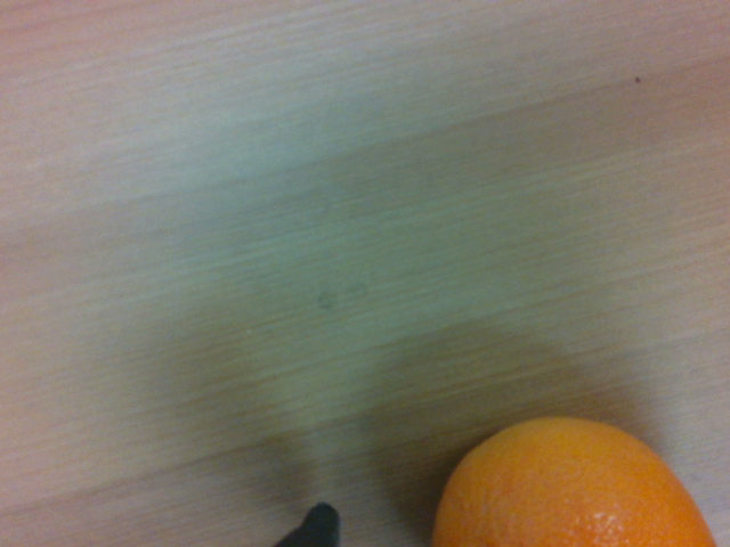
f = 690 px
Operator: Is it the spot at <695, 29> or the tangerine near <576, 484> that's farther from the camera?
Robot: the spot at <695, 29>
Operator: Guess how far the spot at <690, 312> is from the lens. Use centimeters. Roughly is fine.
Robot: 14cm
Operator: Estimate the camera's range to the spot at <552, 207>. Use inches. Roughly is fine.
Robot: 5in
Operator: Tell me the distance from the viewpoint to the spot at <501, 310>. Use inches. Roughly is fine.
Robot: 5in
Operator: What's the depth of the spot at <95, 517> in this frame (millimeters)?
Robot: 131mm
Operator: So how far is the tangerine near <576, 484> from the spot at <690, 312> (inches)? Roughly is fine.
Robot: 2in
